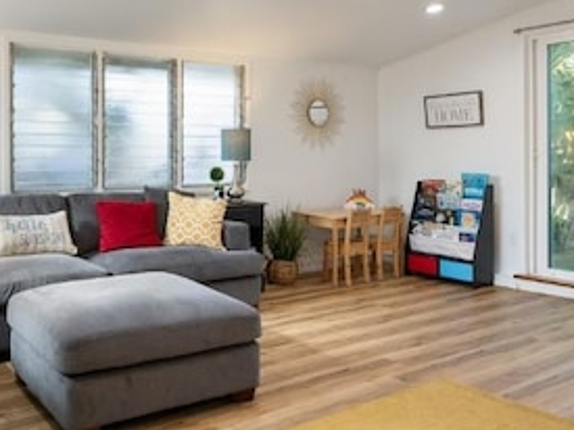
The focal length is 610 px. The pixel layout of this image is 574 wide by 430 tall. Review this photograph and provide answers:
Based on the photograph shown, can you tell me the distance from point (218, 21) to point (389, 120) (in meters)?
2.56

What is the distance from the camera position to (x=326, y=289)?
17.9ft

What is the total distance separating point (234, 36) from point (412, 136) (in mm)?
2287

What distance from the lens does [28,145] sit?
4.50 metres

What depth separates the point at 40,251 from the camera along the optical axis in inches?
156

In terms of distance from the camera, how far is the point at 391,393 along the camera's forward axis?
10.4 ft

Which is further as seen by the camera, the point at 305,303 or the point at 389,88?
the point at 389,88

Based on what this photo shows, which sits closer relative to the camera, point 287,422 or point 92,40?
point 287,422

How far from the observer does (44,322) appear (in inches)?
103

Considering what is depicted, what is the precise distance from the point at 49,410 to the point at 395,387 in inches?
65.8

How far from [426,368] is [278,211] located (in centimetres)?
270

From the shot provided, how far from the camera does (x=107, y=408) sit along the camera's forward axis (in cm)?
257

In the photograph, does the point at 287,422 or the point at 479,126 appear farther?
the point at 479,126

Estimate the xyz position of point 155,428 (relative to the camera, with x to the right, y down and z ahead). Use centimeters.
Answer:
(-58, 91, 271)

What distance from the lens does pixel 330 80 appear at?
6.24 m

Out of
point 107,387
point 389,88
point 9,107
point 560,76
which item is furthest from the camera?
point 389,88

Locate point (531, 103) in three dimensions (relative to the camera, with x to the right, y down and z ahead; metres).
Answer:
(2.11, -1.00, 5.49)

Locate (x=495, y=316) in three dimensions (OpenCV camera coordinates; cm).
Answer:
(148, 71, 470)

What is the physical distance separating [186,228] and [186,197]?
30 centimetres

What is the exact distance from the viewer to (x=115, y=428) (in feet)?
8.86

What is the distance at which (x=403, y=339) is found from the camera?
4051mm

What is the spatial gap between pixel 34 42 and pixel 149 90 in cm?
104

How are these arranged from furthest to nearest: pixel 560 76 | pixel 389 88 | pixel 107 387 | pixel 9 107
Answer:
1. pixel 389 88
2. pixel 560 76
3. pixel 9 107
4. pixel 107 387
